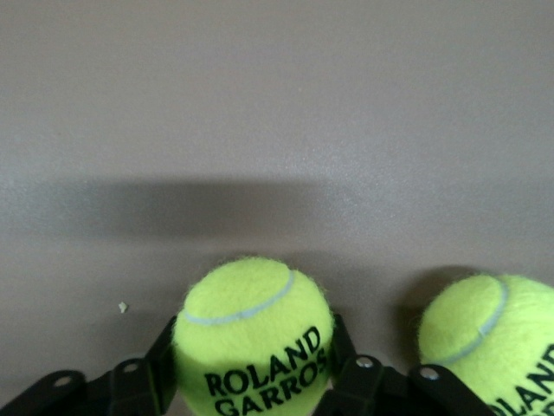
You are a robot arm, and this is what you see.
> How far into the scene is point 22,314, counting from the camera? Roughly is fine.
approximately 17 cm
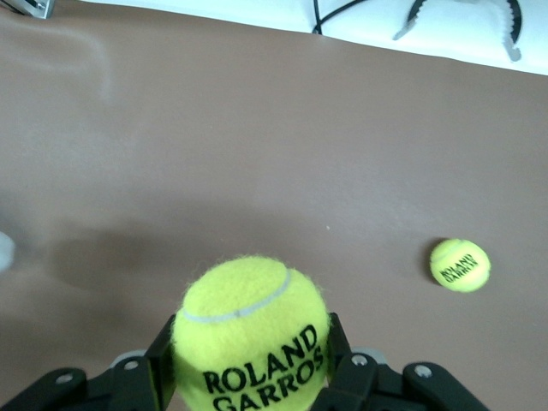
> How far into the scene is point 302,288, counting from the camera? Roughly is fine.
approximately 13 cm
